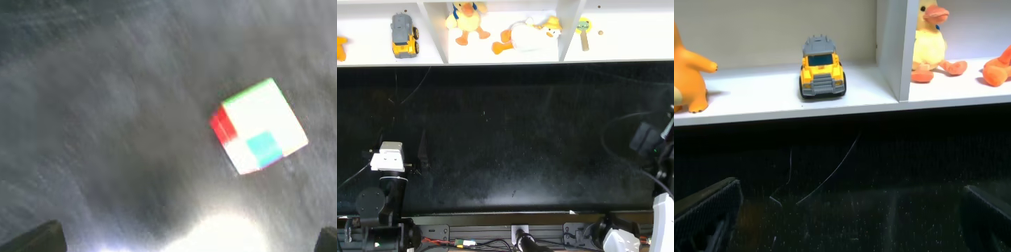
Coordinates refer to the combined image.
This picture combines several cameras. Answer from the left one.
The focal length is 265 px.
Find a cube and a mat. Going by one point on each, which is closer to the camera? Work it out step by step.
Cube: at (261, 127), depth ≈ 21.2 cm
Mat: at (55, 113), depth ≈ 24.2 cm
Compare the depths: 21.2 < 24.2
Closer to the camera: cube
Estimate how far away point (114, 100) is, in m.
0.252
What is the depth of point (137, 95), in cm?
25.6
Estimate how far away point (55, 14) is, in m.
0.258
